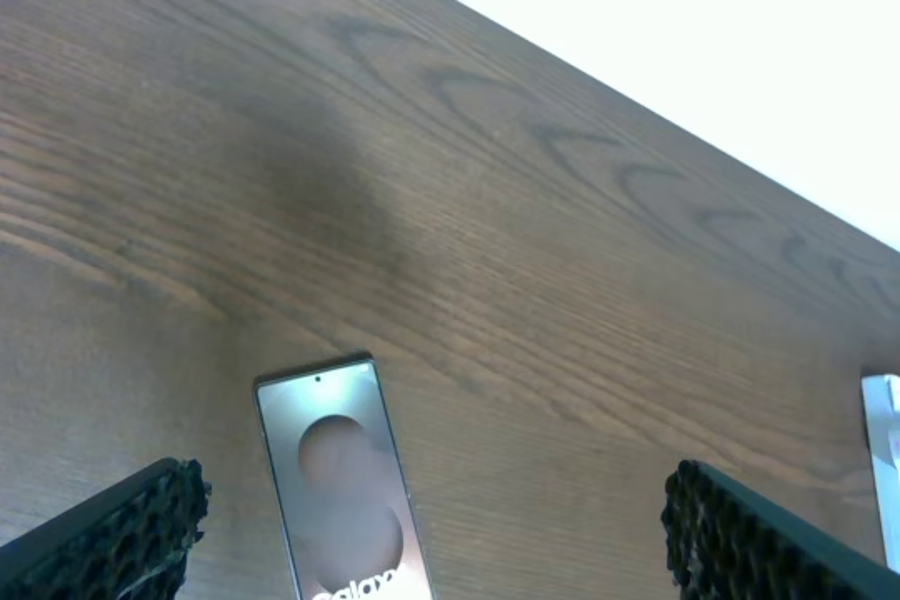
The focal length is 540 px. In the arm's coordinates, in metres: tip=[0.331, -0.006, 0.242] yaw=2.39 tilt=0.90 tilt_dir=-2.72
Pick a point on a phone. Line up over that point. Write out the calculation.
Phone: pixel (352, 540)
Going straight down, the gripper lands at: (243, 495)
Gap right in the image ≈ 0.064 m
Gap up in the image ≈ -0.024 m
Image right, in the arm's axes = (cos(yaw), sin(yaw)) = (cos(2.39), sin(2.39)) = (-0.731, 0.683)
Image up, in the arm's axes = (-sin(yaw), cos(yaw)) = (-0.683, -0.731)
Move = gap right · image right + gap up · image up = 0.064 · (-0.731, 0.683) + (-0.024) · (-0.683, -0.731) = (-0.030, 0.061) m
Target = tip + move = (0.331, -0.006) + (-0.030, 0.061) = (0.301, 0.055) m
Distance to move = √((-0.030)² + 0.061²) = 0.068 m
Lined up before moving (within 0.02 m)? 0.068 ≥ 0.02, so no
